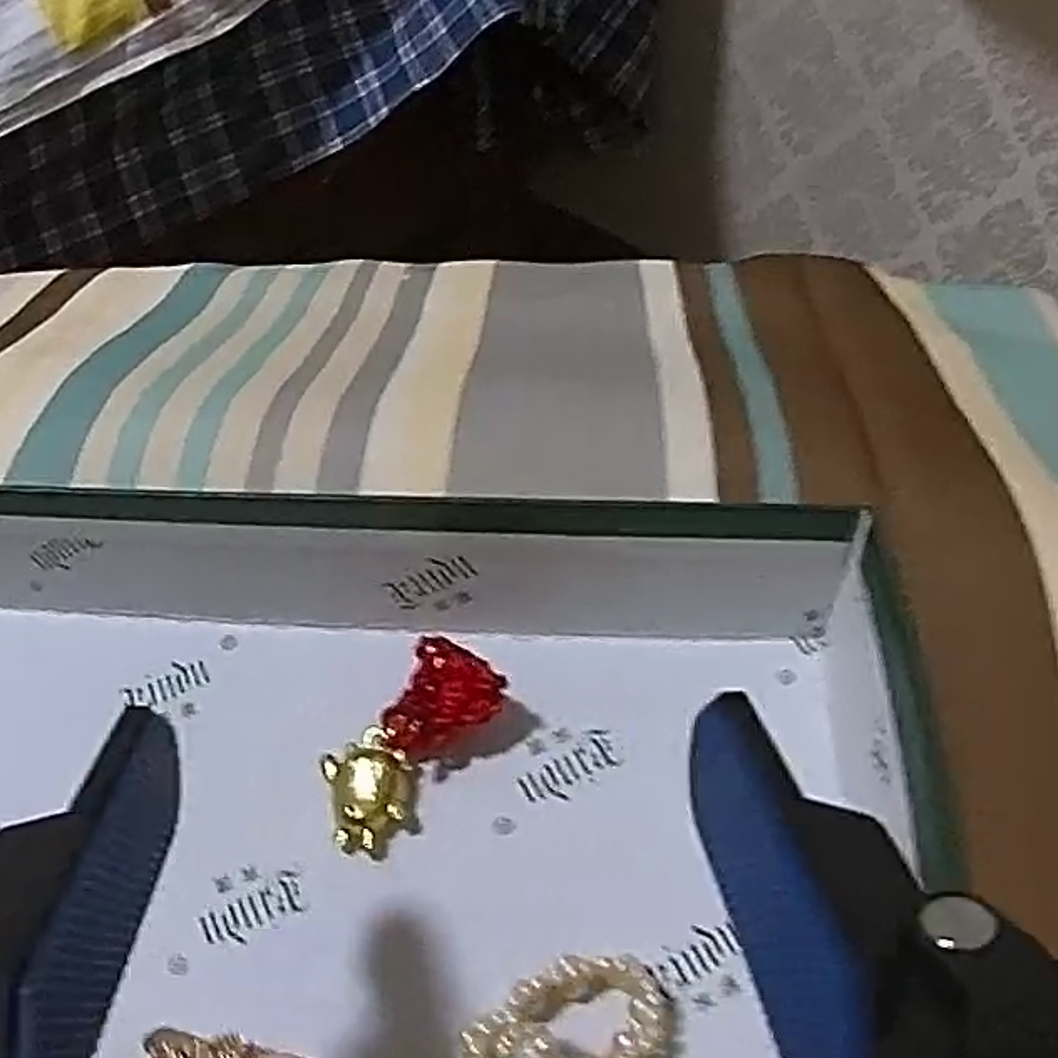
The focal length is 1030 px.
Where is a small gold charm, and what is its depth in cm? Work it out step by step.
Pixel: (370, 777)
Endpoints: (363, 737), (384, 847)
Span in pixels = √((384 - 363)² + (847 - 737)²) = 112 px
Real span ≈ 2.0 cm
Depth = focal length × real span / span in pixels = 1030 × 2.0 / 112 = 18.4 cm
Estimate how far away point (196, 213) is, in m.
0.665
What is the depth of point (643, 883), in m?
0.157
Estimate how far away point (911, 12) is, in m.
0.628
